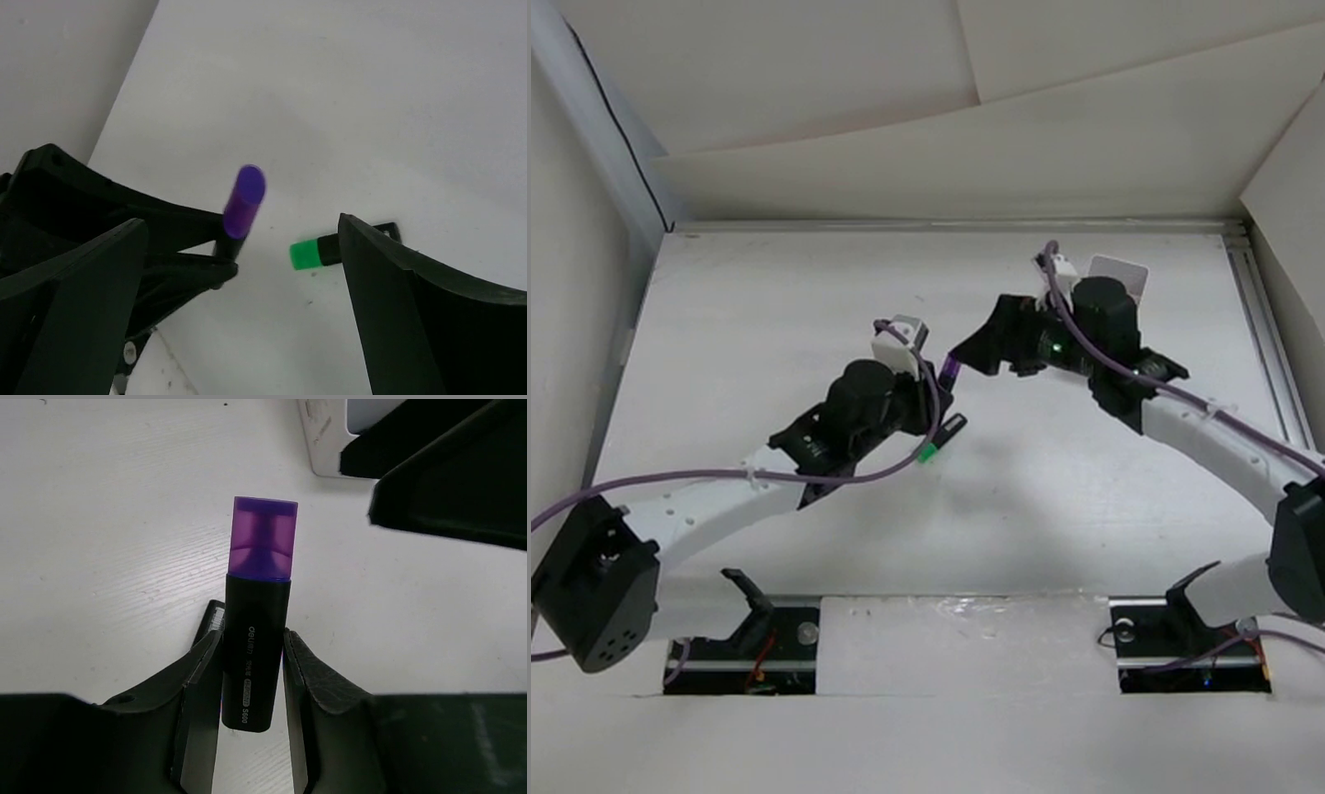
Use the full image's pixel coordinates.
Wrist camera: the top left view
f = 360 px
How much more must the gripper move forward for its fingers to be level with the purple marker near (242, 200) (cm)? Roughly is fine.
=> 2 centimetres
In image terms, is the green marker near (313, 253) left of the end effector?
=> nope
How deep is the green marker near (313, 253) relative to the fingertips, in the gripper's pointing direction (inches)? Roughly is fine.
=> 3 inches
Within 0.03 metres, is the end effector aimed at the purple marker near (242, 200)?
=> yep
